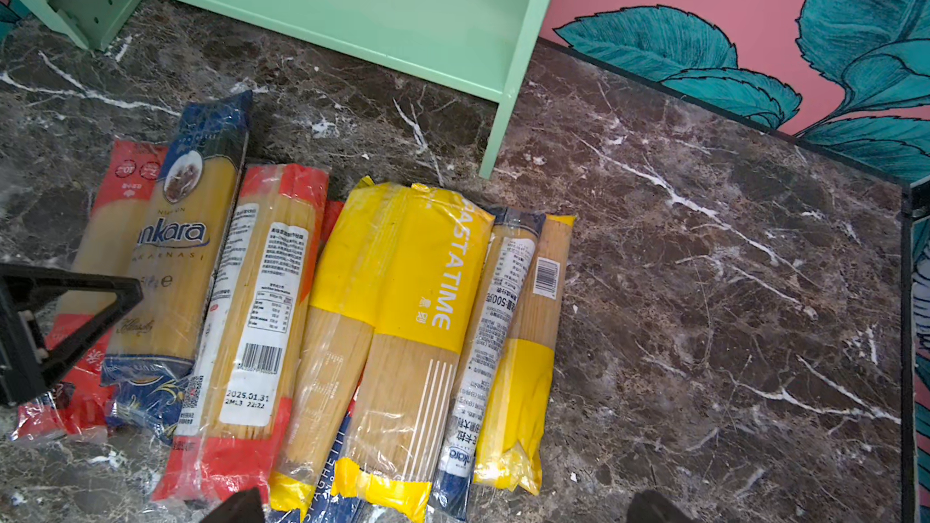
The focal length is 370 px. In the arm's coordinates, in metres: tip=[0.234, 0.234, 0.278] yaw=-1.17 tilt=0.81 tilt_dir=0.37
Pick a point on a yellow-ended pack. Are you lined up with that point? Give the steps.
Yellow-ended pack: pixel (383, 471)
Going straight down, the gripper lands at: (431, 464)
Error right in the image: about -0.036 m
Error up in the image: about -0.004 m
Image right, in the arm's axes = (cos(yaw), sin(yaw)) = (cos(-1.17), sin(-1.17)) = (0.390, -0.921)
Image up, in the arm's axes = (-sin(yaw), cos(yaw)) = (0.921, 0.390)
Move = error right * image right + error up * image up = -0.036 * (0.390, -0.921) + (-0.004) * (0.921, 0.390) = (-0.018, 0.032) m
Target = tip + move = (0.234, 0.234) + (-0.018, 0.032) = (0.216, 0.266) m
Length of the move = sqrt((-0.018)^2 + 0.032^2) = 0.037 m
Lined up (within 0.02 m)? 0.037 >= 0.02, so no
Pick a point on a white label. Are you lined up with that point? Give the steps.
White label: pixel (263, 341)
Going straight down, the gripper lands at: (431, 464)
Error right in the image: about -0.137 m
Error up in the image: about 0.087 m
Image right, in the arm's axes = (cos(yaw), sin(yaw)) = (cos(-1.17), sin(-1.17)) = (0.390, -0.921)
Image up, in the arm's axes = (-sin(yaw), cos(yaw)) = (0.921, 0.390)
Move = error right * image right + error up * image up = -0.137 * (0.390, -0.921) + 0.087 * (0.921, 0.390) = (0.027, 0.160) m
Target = tip + move = (0.234, 0.234) + (0.027, 0.160) = (0.261, 0.394) m
Length of the move = sqrt(0.027^2 + 0.160^2) = 0.162 m
Lined up (within 0.02 m)? 0.162 >= 0.02, so no
